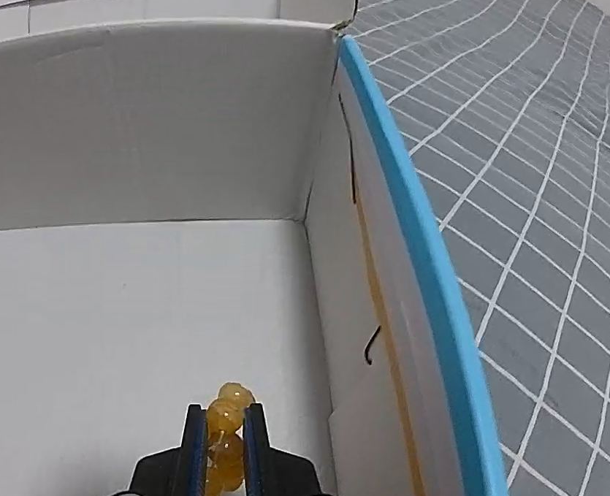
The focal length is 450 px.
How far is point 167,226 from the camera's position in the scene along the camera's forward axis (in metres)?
0.24

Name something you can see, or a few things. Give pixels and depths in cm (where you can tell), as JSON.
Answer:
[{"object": "grey checked cover", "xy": [582, 163], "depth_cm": 40.7}, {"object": "yellow bead bracelet", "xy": [227, 443]}]

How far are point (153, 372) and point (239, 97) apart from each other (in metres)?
0.13

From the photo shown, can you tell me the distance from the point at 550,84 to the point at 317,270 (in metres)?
0.52

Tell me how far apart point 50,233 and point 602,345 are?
35.5 cm

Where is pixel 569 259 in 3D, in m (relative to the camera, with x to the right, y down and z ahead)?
(0.200, 0.002, 0.297)

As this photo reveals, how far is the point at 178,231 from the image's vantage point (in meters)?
0.24

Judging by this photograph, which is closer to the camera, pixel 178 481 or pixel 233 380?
pixel 178 481

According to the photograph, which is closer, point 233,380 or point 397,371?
point 397,371

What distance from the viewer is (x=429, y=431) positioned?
0.10m

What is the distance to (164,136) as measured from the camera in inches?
7.79

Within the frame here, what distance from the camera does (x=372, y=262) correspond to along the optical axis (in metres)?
0.14

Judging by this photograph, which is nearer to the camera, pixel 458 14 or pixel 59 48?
pixel 59 48

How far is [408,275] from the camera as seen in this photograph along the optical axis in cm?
11.2

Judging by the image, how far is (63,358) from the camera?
18.6cm

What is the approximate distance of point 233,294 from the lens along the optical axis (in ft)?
0.73

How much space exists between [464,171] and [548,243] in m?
0.08

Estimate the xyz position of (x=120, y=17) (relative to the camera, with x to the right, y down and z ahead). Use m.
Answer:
(-0.151, -0.211, 0.339)
